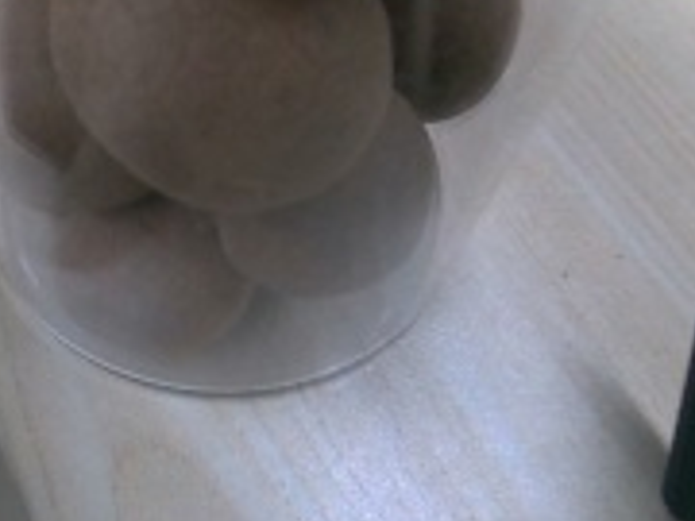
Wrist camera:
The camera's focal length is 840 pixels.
[INFO] more distant of the point at x=102, y=434 / the point at x=484, y=260: point at x=484, y=260
[INFO] viewer distance to the point at x=584, y=495 (m): 0.14
[INFO] the point at x=584, y=495 → the point at x=484, y=260 length (m): 0.04
